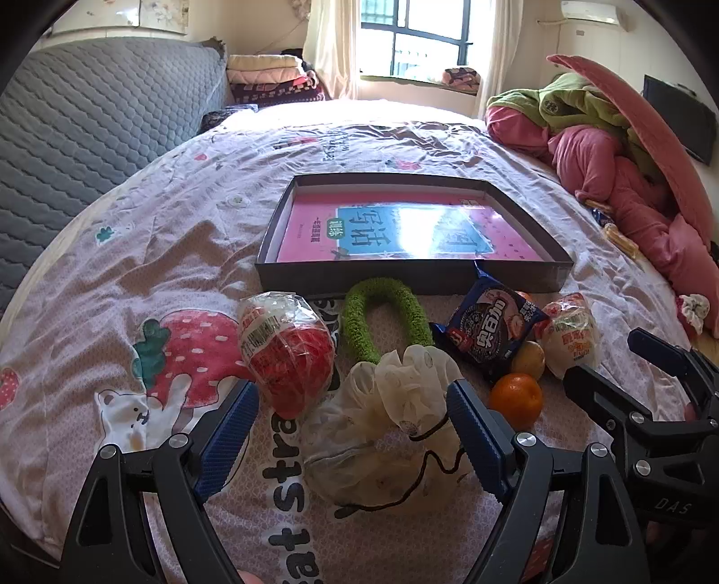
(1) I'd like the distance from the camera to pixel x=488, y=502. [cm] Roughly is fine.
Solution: About 11 cm
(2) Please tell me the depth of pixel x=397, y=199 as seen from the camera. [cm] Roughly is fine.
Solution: About 36 cm
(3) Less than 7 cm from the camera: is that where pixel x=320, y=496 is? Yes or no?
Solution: No
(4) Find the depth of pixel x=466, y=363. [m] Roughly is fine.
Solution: About 0.18 m
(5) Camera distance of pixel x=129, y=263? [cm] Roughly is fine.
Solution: About 25 cm
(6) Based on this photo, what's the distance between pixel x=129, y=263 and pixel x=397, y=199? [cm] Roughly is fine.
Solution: About 36 cm
